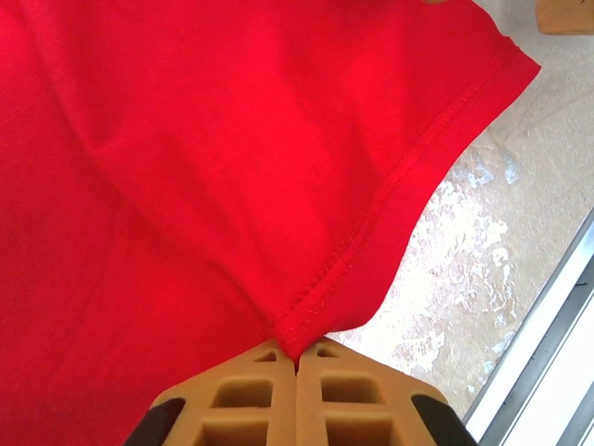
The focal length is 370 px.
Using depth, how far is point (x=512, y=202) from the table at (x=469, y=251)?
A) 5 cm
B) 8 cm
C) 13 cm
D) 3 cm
D)
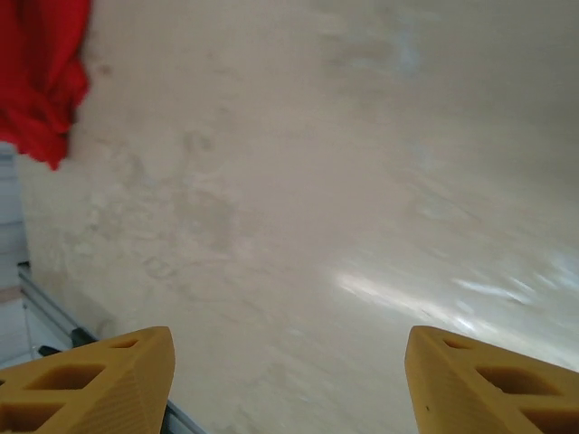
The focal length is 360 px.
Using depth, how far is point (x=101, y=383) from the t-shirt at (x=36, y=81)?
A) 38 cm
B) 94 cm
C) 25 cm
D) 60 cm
A)
